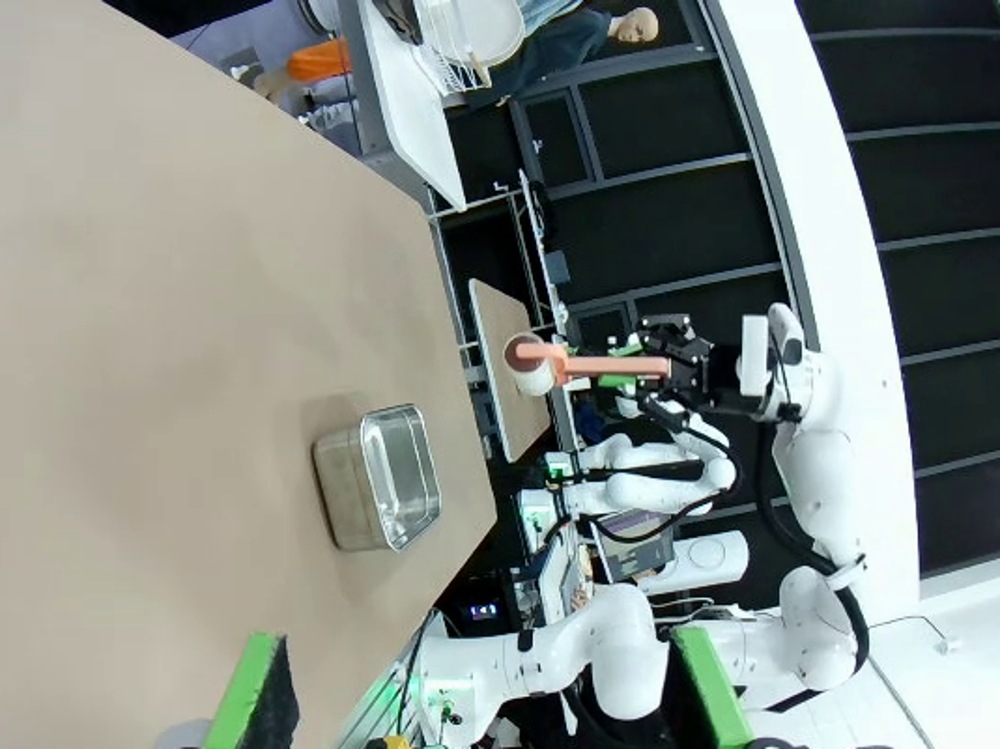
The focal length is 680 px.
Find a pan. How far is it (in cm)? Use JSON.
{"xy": [380, 477], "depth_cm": 60.8}
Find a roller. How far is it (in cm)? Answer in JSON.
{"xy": [533, 363], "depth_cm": 66.3}
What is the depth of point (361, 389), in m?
0.731
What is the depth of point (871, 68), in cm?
321.1
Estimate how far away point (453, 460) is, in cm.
102.4
